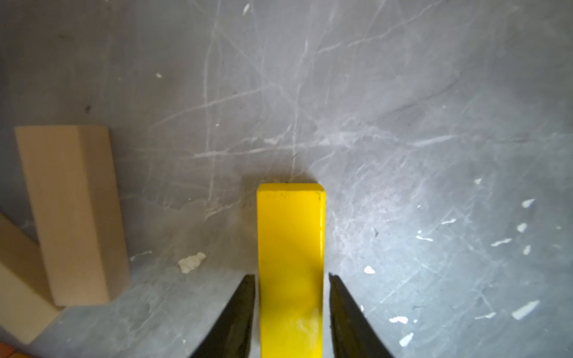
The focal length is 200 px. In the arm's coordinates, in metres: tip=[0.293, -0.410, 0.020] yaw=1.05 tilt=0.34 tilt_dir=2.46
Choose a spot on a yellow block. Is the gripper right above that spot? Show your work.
Yellow block: at (290, 232)
Where the gripper would land: (288, 286)
Offset right in the image: about 0.001 m
Offset up in the image: about 0.028 m
Image right, in the arm's axes = (cos(yaw), sin(yaw)) = (cos(1.05), sin(1.05)) = (0.498, 0.867)
Image up, in the arm's axes = (-sin(yaw), cos(yaw)) = (-0.867, 0.498)
Move = offset right * image right + offset up * image up = 0.001 * (0.498, 0.867) + 0.028 * (-0.867, 0.498) = (-0.024, 0.015) m
Target = tip + move = (0.293, -0.410) + (-0.024, 0.015) = (0.269, -0.395) m
Distance to move = sqrt((-0.024)^2 + 0.015^2) = 0.028 m
Lined up (within 0.02 m)? 0.028 >= 0.02, so no
